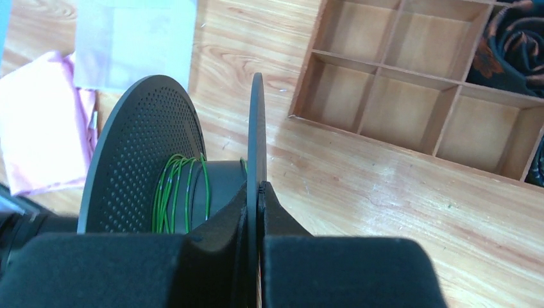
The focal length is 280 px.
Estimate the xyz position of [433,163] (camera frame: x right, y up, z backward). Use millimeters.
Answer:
(207, -14, -344)

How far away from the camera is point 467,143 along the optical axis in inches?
13.02

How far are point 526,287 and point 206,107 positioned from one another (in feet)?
1.56

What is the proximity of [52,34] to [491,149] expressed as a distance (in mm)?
729

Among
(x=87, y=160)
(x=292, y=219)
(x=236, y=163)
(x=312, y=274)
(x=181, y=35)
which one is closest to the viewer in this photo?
(x=312, y=274)

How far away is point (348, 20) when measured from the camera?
14.23 inches

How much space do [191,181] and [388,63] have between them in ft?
0.98

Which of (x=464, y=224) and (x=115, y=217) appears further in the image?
(x=464, y=224)

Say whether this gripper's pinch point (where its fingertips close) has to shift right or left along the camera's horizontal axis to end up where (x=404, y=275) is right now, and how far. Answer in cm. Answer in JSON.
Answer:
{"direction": "right", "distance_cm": 2.1}

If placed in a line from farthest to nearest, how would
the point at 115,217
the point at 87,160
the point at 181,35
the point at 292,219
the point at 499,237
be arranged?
1. the point at 87,160
2. the point at 181,35
3. the point at 499,237
4. the point at 115,217
5. the point at 292,219

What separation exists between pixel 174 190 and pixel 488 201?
36.4cm

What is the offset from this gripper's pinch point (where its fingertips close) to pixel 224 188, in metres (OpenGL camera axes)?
(-0.021, -0.002, -0.016)

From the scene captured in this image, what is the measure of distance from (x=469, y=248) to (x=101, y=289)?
1.380 feet

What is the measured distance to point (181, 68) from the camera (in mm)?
437

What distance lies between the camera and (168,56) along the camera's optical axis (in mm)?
443

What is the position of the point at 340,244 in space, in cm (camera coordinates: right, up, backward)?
(0.9, -1.1, -3.3)

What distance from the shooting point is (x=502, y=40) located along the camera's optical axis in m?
0.27

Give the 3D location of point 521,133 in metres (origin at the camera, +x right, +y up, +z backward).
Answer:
(0.281, 0.021, -0.304)

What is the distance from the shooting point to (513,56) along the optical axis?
27.6 cm

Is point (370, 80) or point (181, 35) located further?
point (181, 35)

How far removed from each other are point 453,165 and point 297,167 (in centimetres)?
18.7

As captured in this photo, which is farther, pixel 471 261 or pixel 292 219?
pixel 471 261

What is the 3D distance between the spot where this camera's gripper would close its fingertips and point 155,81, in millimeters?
87

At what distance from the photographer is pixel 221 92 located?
42.1 cm

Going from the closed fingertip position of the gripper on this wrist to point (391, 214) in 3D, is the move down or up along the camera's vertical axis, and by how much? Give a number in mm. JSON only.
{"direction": "down", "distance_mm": 63}

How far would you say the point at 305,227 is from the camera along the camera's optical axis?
1.295 feet

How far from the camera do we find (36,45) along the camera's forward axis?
20.66 inches
